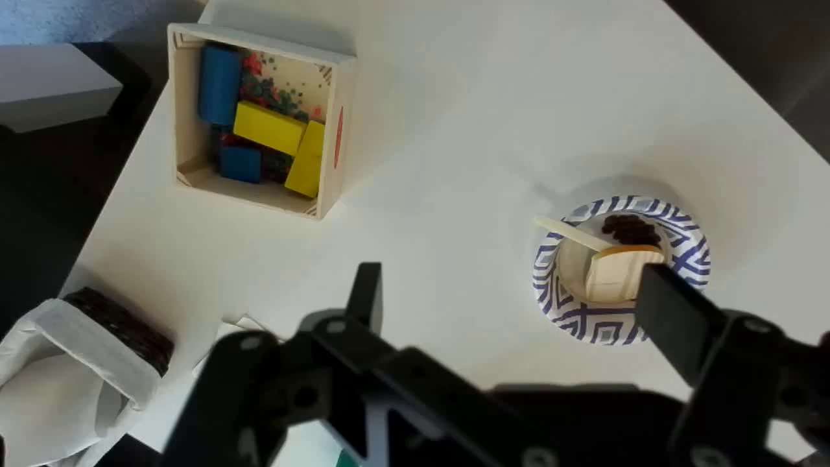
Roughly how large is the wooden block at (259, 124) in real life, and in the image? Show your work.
True size ≈ 6.0 cm
Edges: (236, 116), (300, 140)
Size in the image = √((300 − 236)² + (140 − 116)²) = 68 px
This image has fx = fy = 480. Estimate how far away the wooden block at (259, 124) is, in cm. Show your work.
Depth = focal length × true size / size in the image = 480 × 6.0 / 68 = 42.4 cm
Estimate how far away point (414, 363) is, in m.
0.095
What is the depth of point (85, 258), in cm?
53.3
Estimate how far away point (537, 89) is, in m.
0.402
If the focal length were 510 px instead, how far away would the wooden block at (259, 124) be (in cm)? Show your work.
Depth = focal length × true size / size in the image = 510 × 6.0 / 68 = 45.0 cm
